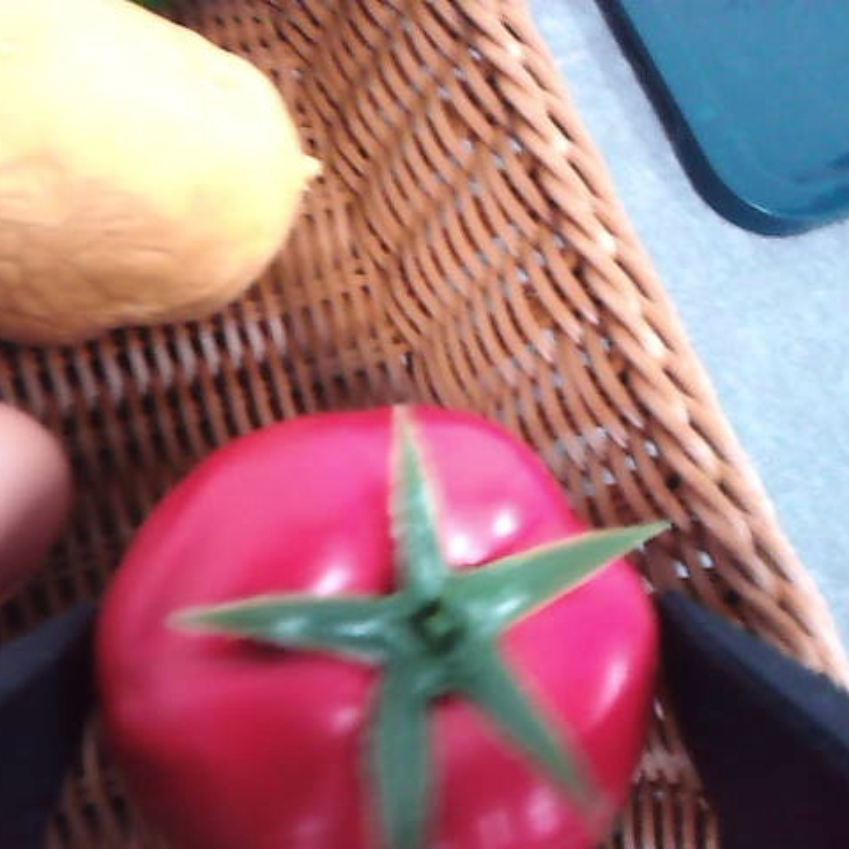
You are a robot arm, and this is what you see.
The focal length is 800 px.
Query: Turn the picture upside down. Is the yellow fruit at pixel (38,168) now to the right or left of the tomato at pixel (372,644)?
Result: right
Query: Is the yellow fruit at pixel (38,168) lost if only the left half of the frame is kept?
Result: no
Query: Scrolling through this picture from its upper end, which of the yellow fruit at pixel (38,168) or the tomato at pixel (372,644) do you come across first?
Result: the yellow fruit
